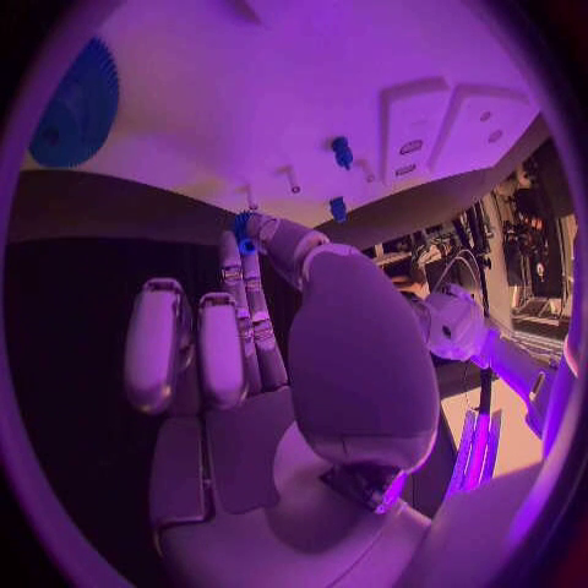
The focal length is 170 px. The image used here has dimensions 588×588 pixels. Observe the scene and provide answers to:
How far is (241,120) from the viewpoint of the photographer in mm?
80

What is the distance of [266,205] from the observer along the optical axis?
181 mm

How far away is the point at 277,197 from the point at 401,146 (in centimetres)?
13.4

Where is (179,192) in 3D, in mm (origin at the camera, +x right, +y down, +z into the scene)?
(-97, -71, 118)

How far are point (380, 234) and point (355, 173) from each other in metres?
0.338

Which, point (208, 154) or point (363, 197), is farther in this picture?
point (363, 197)

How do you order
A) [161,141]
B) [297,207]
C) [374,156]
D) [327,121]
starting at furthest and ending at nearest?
[297,207]
[374,156]
[327,121]
[161,141]

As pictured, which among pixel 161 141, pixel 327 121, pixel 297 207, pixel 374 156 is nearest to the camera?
pixel 161 141

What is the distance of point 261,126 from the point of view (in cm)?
8.9

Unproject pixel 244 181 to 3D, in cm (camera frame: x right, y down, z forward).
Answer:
(-4.1, -8.2, 13.6)

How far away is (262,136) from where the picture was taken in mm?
97

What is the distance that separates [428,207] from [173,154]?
45.2cm

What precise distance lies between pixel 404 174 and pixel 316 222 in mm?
147

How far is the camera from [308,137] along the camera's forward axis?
0.106 m

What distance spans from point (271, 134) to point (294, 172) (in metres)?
0.048

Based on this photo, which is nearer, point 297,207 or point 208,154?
point 208,154

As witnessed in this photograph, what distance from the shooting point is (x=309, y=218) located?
0.244 meters

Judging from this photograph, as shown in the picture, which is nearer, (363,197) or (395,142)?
(395,142)

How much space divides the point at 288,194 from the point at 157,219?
147 mm

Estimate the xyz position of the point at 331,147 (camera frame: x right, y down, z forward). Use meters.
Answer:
(0.036, -0.100, 0.118)

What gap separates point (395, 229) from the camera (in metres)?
0.414

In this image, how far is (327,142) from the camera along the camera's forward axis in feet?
0.370

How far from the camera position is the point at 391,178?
0.156 metres
